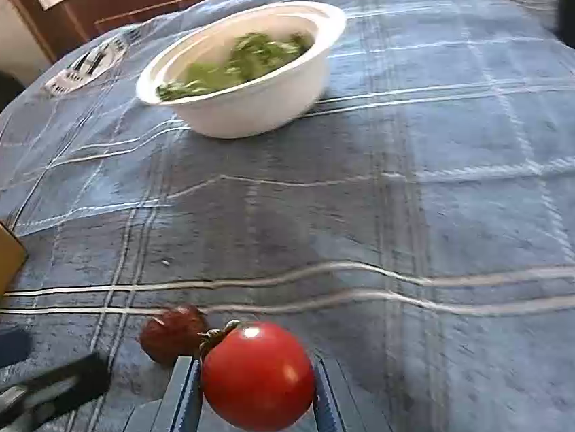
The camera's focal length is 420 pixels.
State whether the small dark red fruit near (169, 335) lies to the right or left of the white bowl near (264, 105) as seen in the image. left
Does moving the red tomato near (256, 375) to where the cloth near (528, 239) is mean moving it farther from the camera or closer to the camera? farther
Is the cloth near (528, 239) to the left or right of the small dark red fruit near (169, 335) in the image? right
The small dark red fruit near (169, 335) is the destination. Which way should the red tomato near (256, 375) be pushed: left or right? left
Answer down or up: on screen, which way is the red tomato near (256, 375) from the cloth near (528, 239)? down
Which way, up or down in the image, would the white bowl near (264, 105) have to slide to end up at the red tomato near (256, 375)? down
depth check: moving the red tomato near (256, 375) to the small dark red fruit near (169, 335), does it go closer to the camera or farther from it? farther
